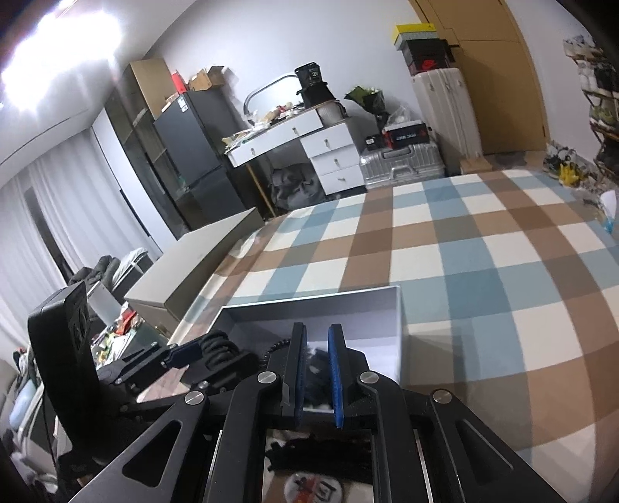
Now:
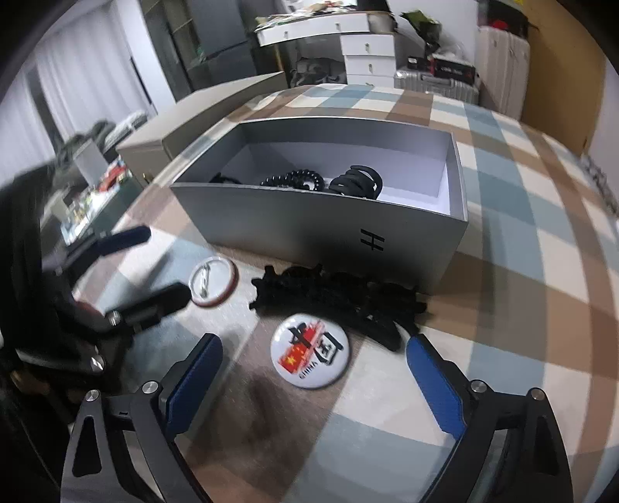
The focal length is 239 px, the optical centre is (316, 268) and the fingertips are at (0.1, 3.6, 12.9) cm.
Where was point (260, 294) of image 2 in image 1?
[272, 462]
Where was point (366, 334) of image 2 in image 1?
[352, 478]
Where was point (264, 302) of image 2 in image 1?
[275, 467]
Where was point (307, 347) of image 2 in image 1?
[310, 492]
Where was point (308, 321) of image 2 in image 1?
[307, 475]
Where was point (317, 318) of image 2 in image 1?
[314, 473]
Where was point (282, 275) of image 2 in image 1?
[282, 447]
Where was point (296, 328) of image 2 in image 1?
[300, 481]
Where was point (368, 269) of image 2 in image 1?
[351, 434]
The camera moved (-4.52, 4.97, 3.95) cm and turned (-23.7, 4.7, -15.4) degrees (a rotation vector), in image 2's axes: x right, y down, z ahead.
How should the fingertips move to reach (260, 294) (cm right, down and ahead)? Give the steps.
Match in image 1: (272, 462)
Lens distortion: too large to triangulate
Depth ~ 13.7 cm
Right of the camera = (x - centre x) * depth / focal length = (260 - 316) * 13.7 / 239 = -3.2 cm
Down from the camera = (y - centre y) * depth / focal length = (294 - 268) * 13.7 / 239 = 1.5 cm
From the fingertips = (right, down, depth) - fingertips = (-3.2, 1.5, 13.7) - (0.1, 3.6, 12.9) = (-3.3, -2.1, 0.8) cm
Is that point where the fingertips would close? no
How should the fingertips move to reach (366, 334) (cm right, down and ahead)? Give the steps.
Match in image 1: (352, 478)
Lens distortion: too large to triangulate
Depth ~ 12.1 cm
Right of the camera ~ 2.7 cm
Down from the camera ~ 3.5 cm
From the fingertips = (right, down, depth) - fingertips = (2.7, 3.5, 12.1) - (0.1, 3.6, 12.9) = (2.6, -0.1, -0.8) cm
Is that point where the fingertips would close? maybe
